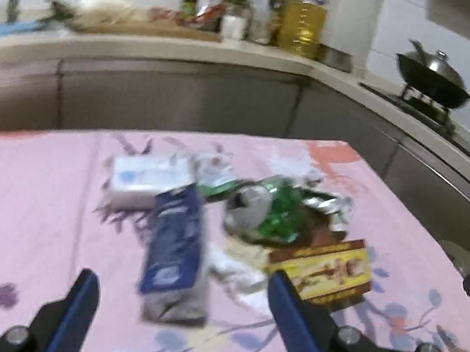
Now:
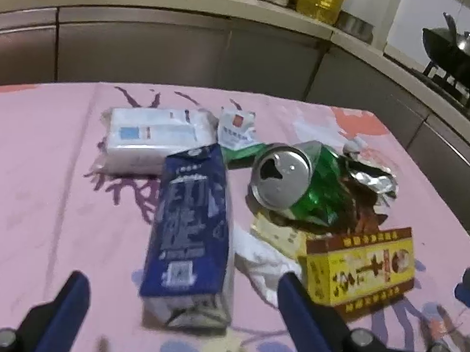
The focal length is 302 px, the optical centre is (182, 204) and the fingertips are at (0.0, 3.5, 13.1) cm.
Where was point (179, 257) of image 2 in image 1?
[166, 264]
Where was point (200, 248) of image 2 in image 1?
[181, 258]
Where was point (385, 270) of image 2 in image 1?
[338, 275]
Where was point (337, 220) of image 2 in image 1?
[298, 238]
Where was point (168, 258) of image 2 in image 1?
[158, 266]
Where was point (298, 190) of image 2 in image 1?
[260, 216]
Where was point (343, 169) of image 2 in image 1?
[301, 197]
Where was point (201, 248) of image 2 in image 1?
[181, 258]
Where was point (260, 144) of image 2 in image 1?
[234, 180]
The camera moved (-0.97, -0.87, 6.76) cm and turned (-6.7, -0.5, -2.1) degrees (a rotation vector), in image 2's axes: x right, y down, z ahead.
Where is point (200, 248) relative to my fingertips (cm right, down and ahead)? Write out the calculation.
Same point in image 1: (181, 258)
Lens distortion: small
Corrected for the turn = (181, 258) rotated by (6.7, 0.5, 2.1) degrees = (182, 222)
Disparity in y = 222 - 248 = -26 px
Pixels from centre = 222 - 204 = 18 px
Depth = (focal length * move down - pixels from centre * move ahead) / disparity = (302 * (-0.87) - 18 * 6.76) / (-26) = (-262.74 - 121.68) / (-26) = -384.42 / (-26) = 14.8 cm
Right of the camera = (x - centre x) * depth / focal length = (200 - 182) * 14.8 / 302 = 0.9 cm
Down from the camera = (y - centre y) * depth / focal length = (248 - 204) * 14.8 / 302 = 2.2 cm
Offset = (right, down, depth) - fingertips = (0.9, 2.2, 14.8) - (0.0, 3.5, 13.1) = (0.9, -1.3, 1.7) cm
Would the fingertips close on that exact spot? no
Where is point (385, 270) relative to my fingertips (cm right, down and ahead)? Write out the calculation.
Same point in image 1: (338, 275)
Lens distortion: too large to triangulate
Estimated depth ≈ 19.7 cm
Right of the camera ≈ 16.2 cm
Down from the camera ≈ 5.3 cm
Offset = (right, down, depth) - fingertips = (16.2, 5.3, 19.7) - (0.0, 3.5, 13.1) = (16.2, 1.8, 6.6) cm
Would the fingertips close on that exact spot? no
